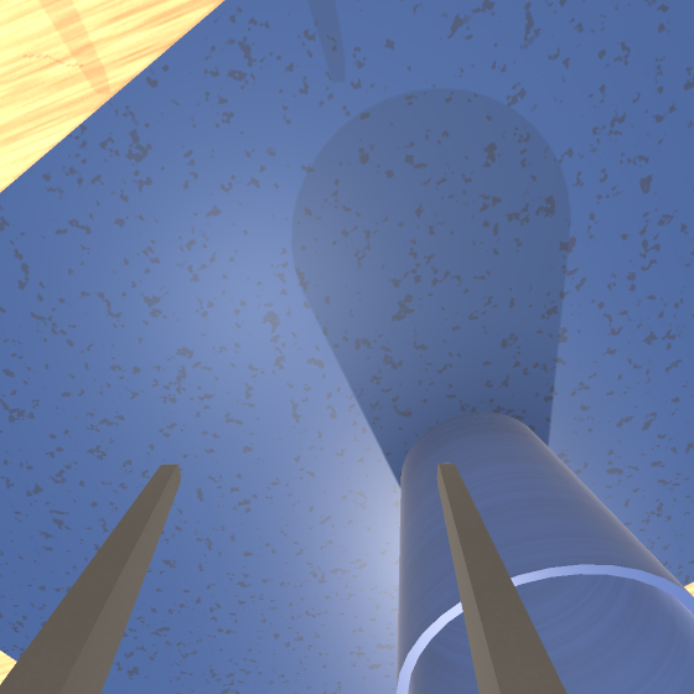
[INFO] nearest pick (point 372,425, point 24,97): Point 24,97.
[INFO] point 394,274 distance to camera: 0.194m.
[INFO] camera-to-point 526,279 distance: 0.197m.
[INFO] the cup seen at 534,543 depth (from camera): 0.142m.
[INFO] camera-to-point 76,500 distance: 0.228m.
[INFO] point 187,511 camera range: 0.233m.
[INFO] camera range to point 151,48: 0.164m.
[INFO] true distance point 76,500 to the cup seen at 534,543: 0.178m.
